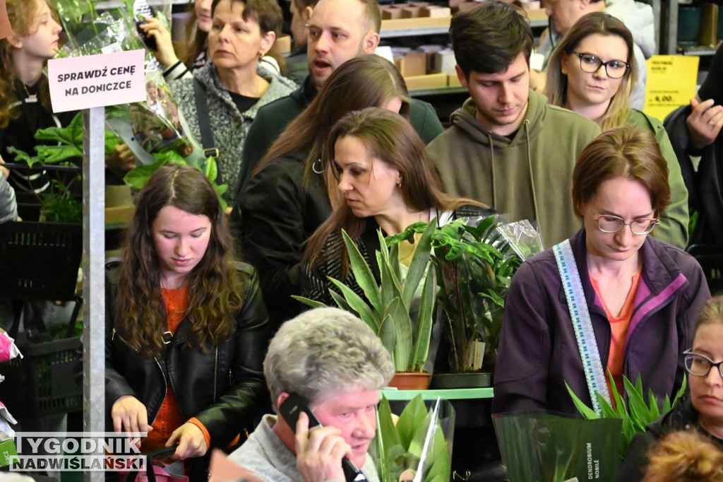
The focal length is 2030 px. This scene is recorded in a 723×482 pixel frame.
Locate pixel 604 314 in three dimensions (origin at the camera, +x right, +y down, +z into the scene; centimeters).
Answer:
(56, 17, 473)

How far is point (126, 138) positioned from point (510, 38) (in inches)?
60.6

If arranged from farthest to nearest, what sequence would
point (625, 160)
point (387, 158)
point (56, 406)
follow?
point (56, 406) → point (387, 158) → point (625, 160)

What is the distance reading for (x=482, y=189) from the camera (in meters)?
6.34

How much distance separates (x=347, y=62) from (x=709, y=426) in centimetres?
272

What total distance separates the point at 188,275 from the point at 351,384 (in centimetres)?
215

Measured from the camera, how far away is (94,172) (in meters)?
4.52

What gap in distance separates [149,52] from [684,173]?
220 centimetres

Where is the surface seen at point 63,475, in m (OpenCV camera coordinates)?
(-0.96, 0.75, 6.52)

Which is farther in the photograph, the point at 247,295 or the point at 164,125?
the point at 164,125

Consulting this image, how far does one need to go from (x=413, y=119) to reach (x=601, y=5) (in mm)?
1912

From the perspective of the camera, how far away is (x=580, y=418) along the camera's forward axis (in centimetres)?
434

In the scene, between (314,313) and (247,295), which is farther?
(247,295)

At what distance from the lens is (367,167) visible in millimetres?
5562

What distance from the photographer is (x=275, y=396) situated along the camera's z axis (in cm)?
379

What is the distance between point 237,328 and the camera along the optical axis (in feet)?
19.0

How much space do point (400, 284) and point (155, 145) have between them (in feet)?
6.73

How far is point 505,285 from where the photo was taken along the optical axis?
519cm

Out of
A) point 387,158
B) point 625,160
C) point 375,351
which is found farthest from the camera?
point 387,158

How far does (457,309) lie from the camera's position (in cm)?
517

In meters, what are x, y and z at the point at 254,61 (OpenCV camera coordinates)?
(-0.44, -0.74, 8.40)

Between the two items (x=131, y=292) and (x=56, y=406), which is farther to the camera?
(x=56, y=406)

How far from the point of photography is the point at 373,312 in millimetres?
5152
